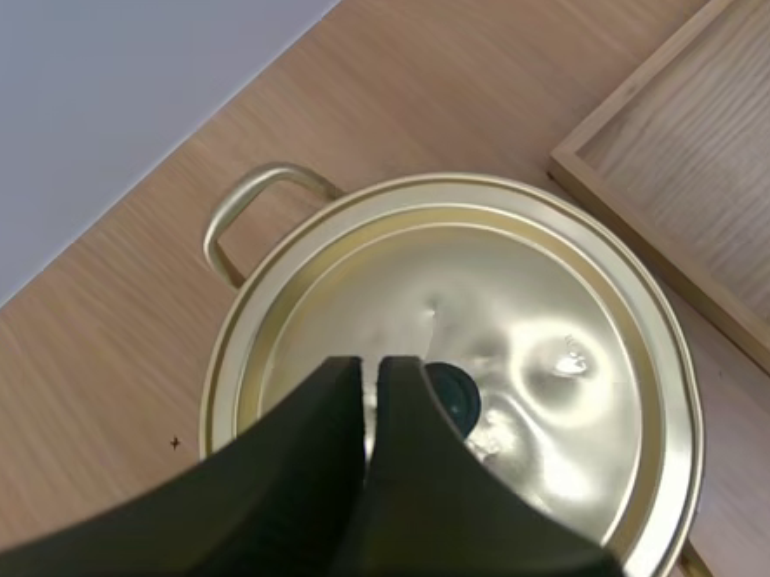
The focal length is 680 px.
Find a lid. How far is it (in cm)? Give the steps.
Location: (477, 275)
Opposite edges: (247, 280), (702, 432)
Size in pixels = √((702 − 247)² + (432 − 280)²) = 480 px
True size ≈ 16.5 cm
Distance = focal length × true size ÷ size in pixels = 680 × 16.5 ÷ 480 = 23.4 cm
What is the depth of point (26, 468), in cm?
31.3
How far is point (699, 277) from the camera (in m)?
0.279
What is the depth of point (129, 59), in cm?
28.7
